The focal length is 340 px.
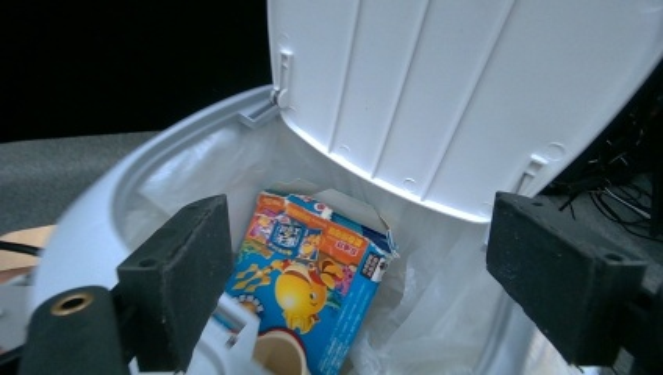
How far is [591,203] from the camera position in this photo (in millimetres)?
1557

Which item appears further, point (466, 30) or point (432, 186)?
point (432, 186)

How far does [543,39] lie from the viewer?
129 mm

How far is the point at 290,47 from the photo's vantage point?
19.6 centimetres

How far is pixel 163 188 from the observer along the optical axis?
178mm

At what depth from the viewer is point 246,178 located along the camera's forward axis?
242mm

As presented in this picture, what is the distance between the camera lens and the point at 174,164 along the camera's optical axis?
0.183 meters

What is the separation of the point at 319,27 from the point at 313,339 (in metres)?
0.218

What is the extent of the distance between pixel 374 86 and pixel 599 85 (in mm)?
96

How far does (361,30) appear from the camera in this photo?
0.169 m

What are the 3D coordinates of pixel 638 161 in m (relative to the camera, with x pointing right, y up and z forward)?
(1.459, 0.121, 1.599)

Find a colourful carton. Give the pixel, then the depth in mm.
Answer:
(321, 285), 260 mm

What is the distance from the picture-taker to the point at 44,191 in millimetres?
1257

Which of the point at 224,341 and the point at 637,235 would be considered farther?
the point at 637,235

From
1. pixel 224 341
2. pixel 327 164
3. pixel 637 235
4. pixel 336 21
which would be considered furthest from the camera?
pixel 637 235

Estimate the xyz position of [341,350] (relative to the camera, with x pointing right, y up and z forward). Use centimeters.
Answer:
(0.8, -12.3, 25.5)

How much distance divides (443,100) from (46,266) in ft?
0.581

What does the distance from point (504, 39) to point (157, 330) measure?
154 mm
